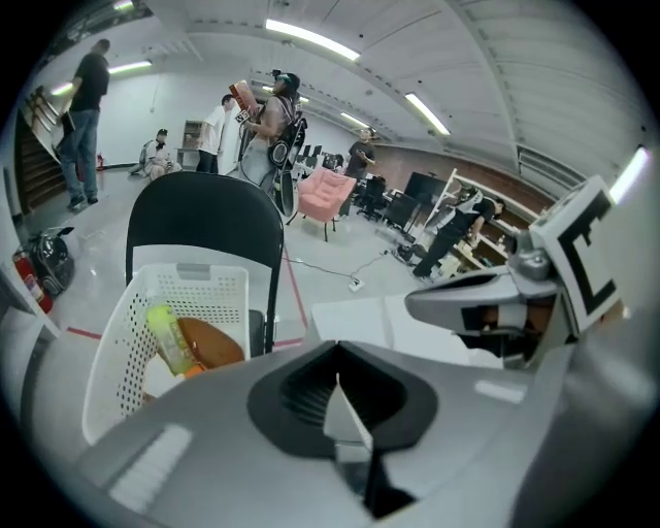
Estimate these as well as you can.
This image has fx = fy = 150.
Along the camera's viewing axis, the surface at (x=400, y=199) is 271.9 centimeters out.
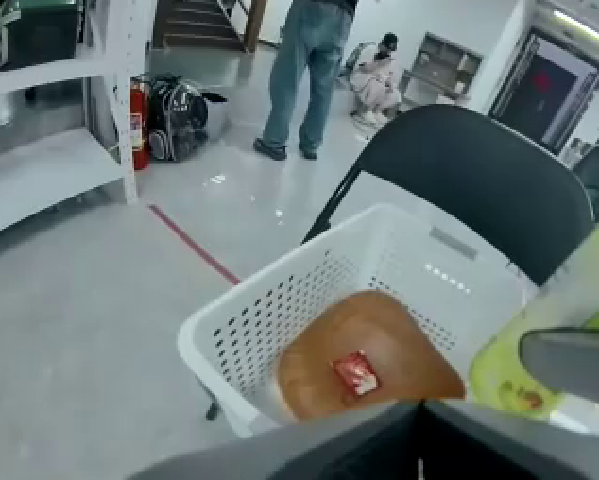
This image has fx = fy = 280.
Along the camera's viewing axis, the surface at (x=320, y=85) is 168.5 centimeters out.
